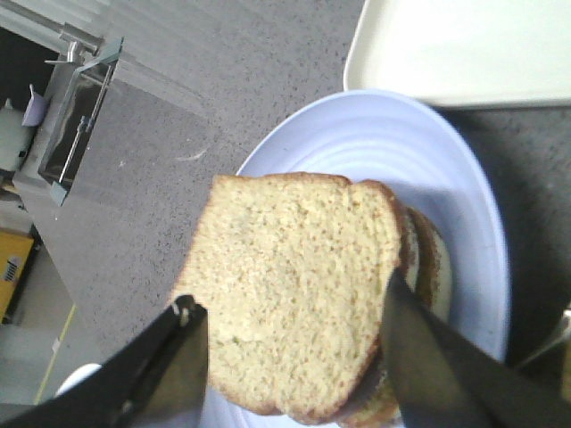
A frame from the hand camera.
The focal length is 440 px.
Question: Which one is closer to the lens, the spot at x=88, y=318 or the spot at x=240, y=197, in this image? Reply in plain English.
Answer: Comparing the spot at x=88, y=318 with the spot at x=240, y=197, the nearer to the camera is the spot at x=240, y=197.

Question: Identify the one closer to the camera: the spot at x=39, y=405 or the spot at x=390, y=298. Reply in plain English.
Answer: Of the two, the spot at x=39, y=405 and the spot at x=390, y=298, the one nearest the camera is the spot at x=39, y=405.

Question: Report the depth value at the spot at x=546, y=333. Reply in plain English.
Answer: The spot at x=546, y=333 sits 158 millimetres from the camera.

Question: Camera-to-spot at x=321, y=321 range? Reply in plain English.
Answer: Seen from the camera, the spot at x=321, y=321 lies at a depth of 176 millimetres.

Question: How far away from the viewer does the spot at x=500, y=168 sit? Reply in plain English.
Answer: In camera coordinates, the spot at x=500, y=168 has a depth of 192 millimetres.

Question: Could you work out the distance between the spot at x=390, y=298 and the spot at x=240, y=197? Reply in plain English.
Answer: distance from the spot at x=390, y=298 to the spot at x=240, y=197 is roughly 146 millimetres

Question: Estimate the real-world distance between the spot at x=39, y=405 and the spot at x=500, y=168. Reply in plain English.
Answer: The Euclidean distance from the spot at x=39, y=405 to the spot at x=500, y=168 measures 187 millimetres.

